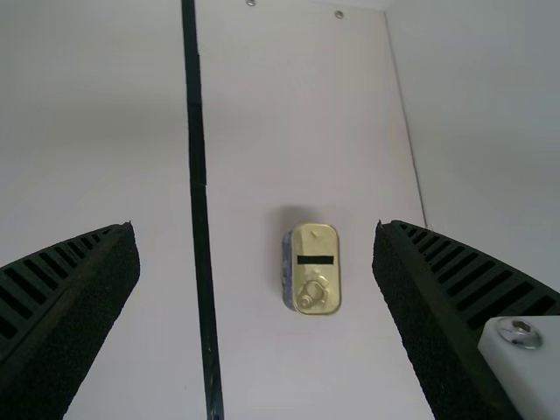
Query: What's the depth to the point at (375, 67)? Round it.
Result: 53 cm
Query: how far behind the point at (472, 255), depth-wise, is the point at (364, 404)? Round it.
Result: 32 cm
Query: The point at (249, 69) is how far from the camera? Round it.
Result: 46 cm
Query: What depth would a depth sensor at the camera report for the point at (536, 223)? Round it.
Result: 34 cm
Query: How much distance separates the camera from the point at (374, 289)? Round it.
Result: 44 cm
